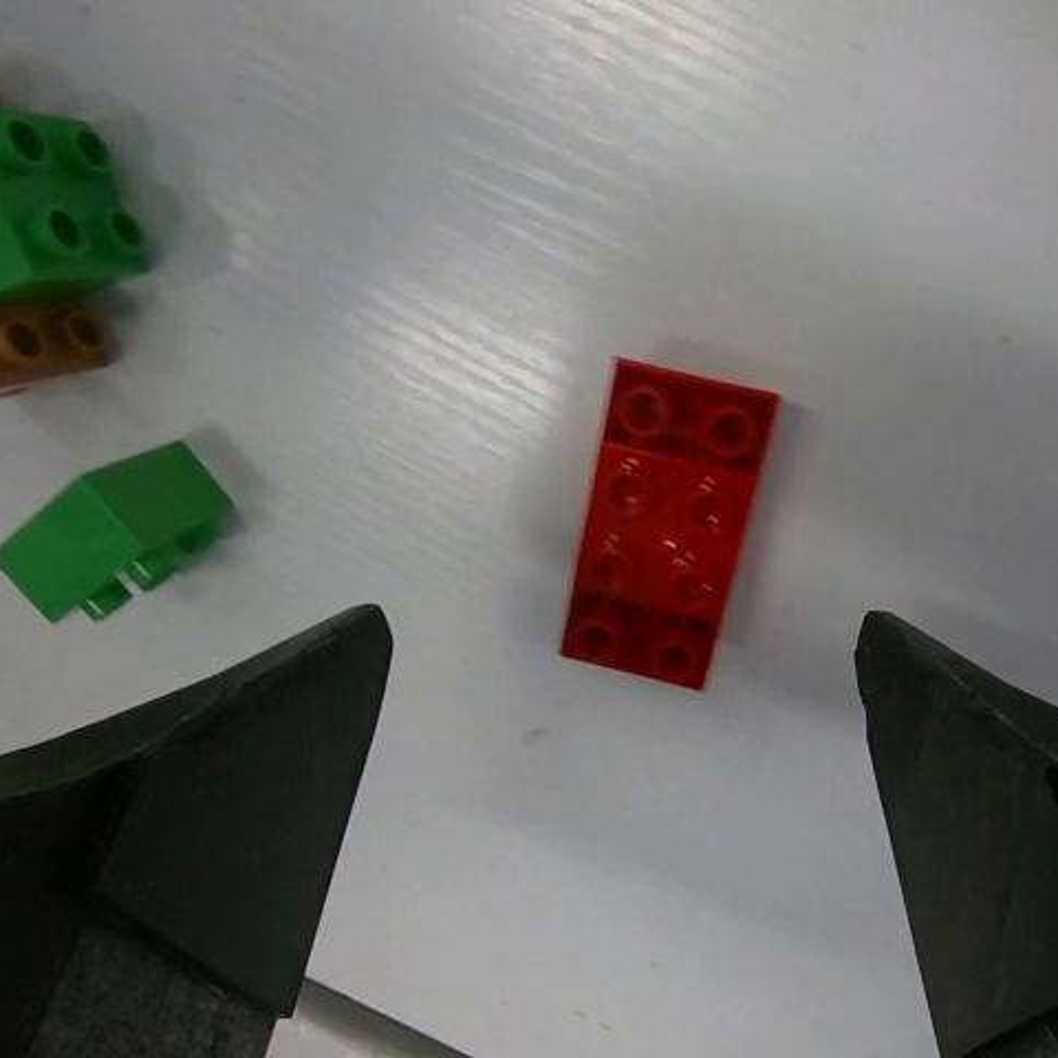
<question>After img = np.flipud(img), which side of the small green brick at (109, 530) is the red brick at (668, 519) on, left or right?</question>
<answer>Right.</answer>
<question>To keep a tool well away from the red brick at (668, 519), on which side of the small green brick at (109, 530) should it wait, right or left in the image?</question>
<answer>Left.</answer>
